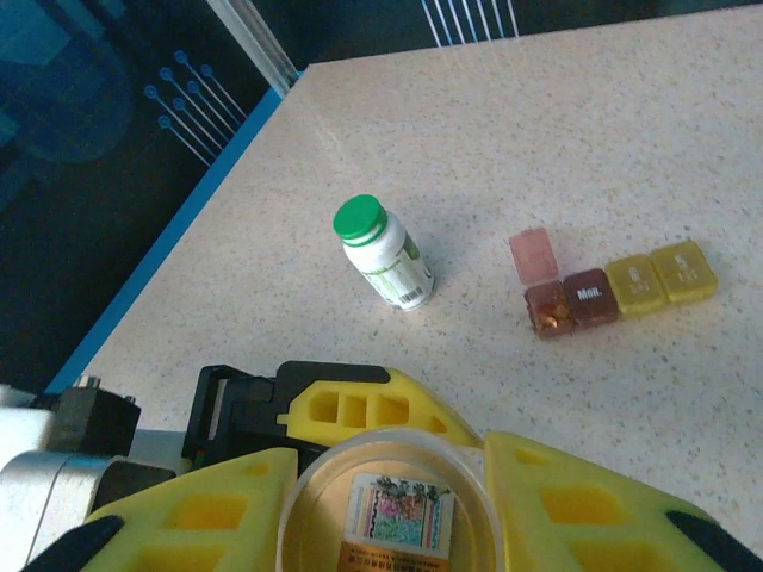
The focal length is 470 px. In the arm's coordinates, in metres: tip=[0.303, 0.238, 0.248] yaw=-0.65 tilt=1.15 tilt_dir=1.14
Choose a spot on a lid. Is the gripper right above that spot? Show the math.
Lid: at (394, 499)
Spot straight below the gripper: (390, 464)
Gap right in the picture ≈ 0.003 m
Gap up in the picture ≈ -0.009 m
Picture right, in the arm's axes = (cos(yaw), sin(yaw)) = (cos(-0.65), sin(-0.65)) = (0.796, -0.605)
Picture up, in the arm's axes = (-sin(yaw), cos(yaw)) = (0.605, 0.796)
Move = gap right × picture right + gap up × picture up = 0.003 × (0.796, -0.605) + (-0.009) × (0.605, 0.796) = (-0.003, -0.009) m
New position = tip + move = (0.303, 0.238) + (-0.003, -0.009) = (0.300, 0.229) m
Length of the move = √((-0.003)² + (-0.009)²) = 0.009 m
Lined up (within 0.02 m)? 0.009 < 0.02, so yes
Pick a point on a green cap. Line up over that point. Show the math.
Green cap: at (361, 215)
Spot straight below the gripper: (390, 464)
Gap right in the picture ≈ -0.080 m
Gap up in the picture ≈ 0.223 m
Picture right, in the arm's axes = (cos(yaw), sin(yaw)) = (cos(-0.65), sin(-0.65)) = (0.796, -0.605)
Picture up, in the arm's axes = (-sin(yaw), cos(yaw)) = (0.605, 0.796)
Move = gap right × picture right + gap up × picture up = -0.080 × (0.796, -0.605) + 0.223 × (0.605, 0.796) = (0.071, 0.226) m
New position = tip + move = (0.303, 0.238) + (0.071, 0.226) = (0.374, 0.464) m
Length of the move = √(0.071² + 0.226²) = 0.237 m
Lined up before the move (within 0.02 m)? 0.237 ≥ 0.02, so no
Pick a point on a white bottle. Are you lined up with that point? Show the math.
White bottle: at (379, 247)
Spot straight below the gripper: (390, 464)
Gap right in the picture ≈ -0.077 m
Gap up in the picture ≈ 0.207 m
Picture right, in the arm's axes = (cos(yaw), sin(yaw)) = (cos(-0.65), sin(-0.65)) = (0.796, -0.605)
Picture up, in the arm's axes = (-sin(yaw), cos(yaw)) = (0.605, 0.796)
Move = gap right × picture right + gap up × picture up = -0.077 × (0.796, -0.605) + 0.207 × (0.605, 0.796) = (0.064, 0.211) m
New position = tip + move = (0.303, 0.238) + (0.064, 0.211) = (0.367, 0.449) m
Length of the move = √(0.064² + 0.211²) = 0.220 m
Lined up (within 0.02 m)? 0.220 ≥ 0.02, so no
